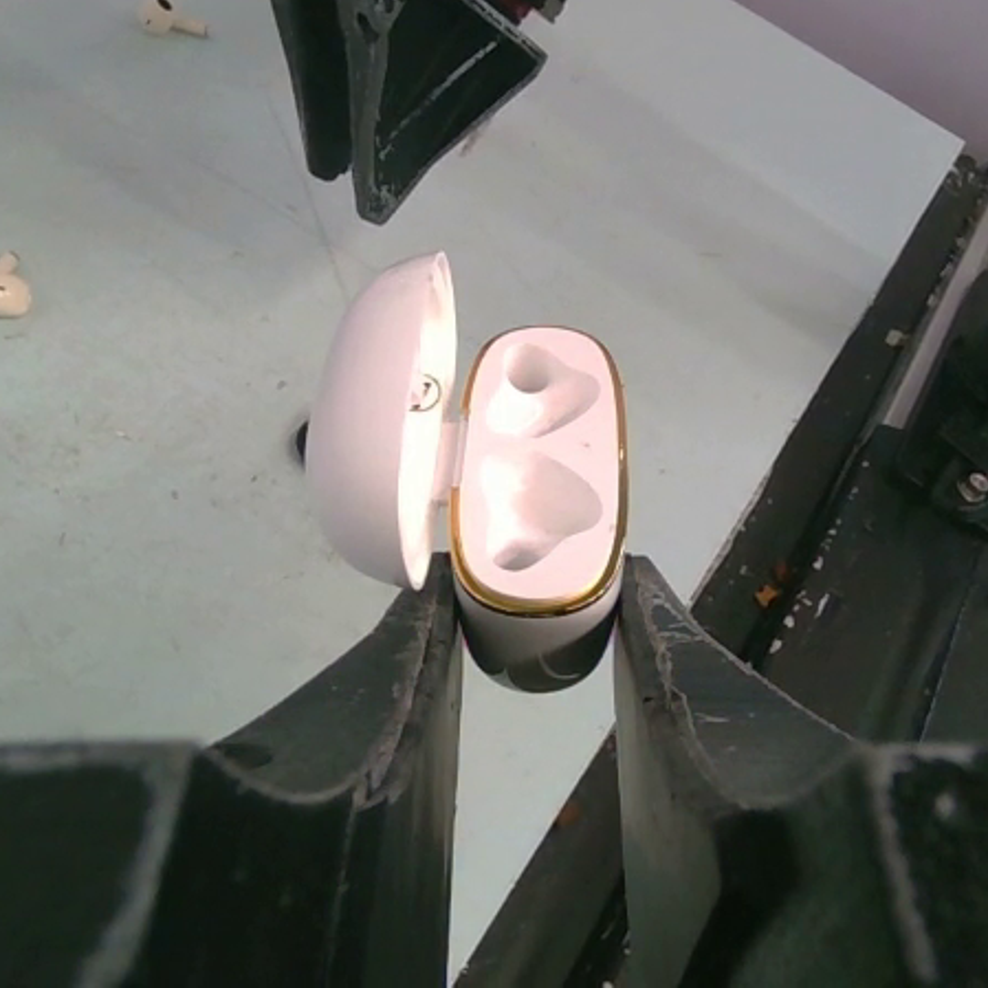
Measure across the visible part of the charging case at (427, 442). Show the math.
Actual size ≈ 4.3 cm
Edge pixels: (322, 383), (621, 552)
Size in the image = √((621 − 322)² + (552 − 383)²) = 343 px
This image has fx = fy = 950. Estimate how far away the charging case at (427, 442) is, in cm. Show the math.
Distance from the camera = focal length × actual size / size in the image = 950 × 4.3 / 343 = 11.9 cm
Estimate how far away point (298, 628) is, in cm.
29.4
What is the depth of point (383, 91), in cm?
28.0
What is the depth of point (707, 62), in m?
0.607
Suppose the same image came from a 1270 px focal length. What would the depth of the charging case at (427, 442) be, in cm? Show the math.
Distance from the camera = focal length × actual size / size in the image = 1270 × 4.3 / 343 = 15.9 cm
